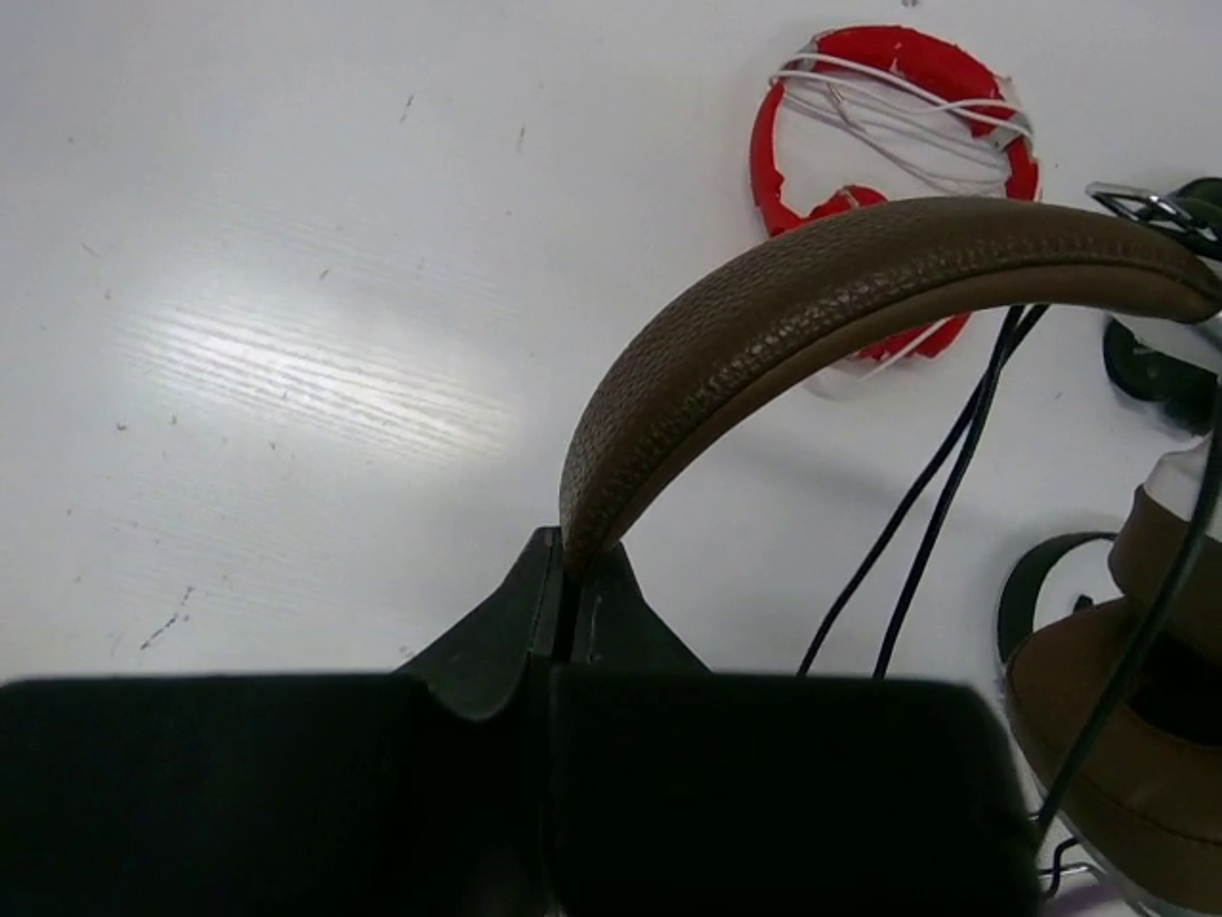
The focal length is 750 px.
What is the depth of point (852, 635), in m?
0.46
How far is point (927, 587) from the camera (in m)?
0.47
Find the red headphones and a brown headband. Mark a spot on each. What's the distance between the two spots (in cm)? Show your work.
Red headphones: pixel (913, 56), depth ≈ 43.9 cm
Brown headband: pixel (854, 277), depth ≈ 10.1 cm
Gap across the image ≈ 26.1 cm
Depth gap = 43.9 - 10.1 = 33.8 cm
Distance = sqrt(gap across the image^2 + depth gap^2) = sqrt(26.1^2 + 33.8^2) = 42.7 cm
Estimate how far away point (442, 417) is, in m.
0.42
